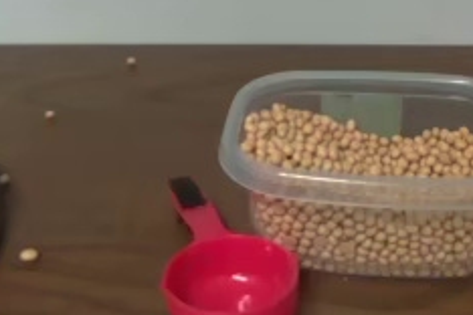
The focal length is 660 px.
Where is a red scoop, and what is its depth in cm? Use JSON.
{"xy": [229, 283], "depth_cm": 33.4}
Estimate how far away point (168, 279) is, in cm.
31.1
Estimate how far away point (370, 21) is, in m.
0.601
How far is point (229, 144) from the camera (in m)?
0.329
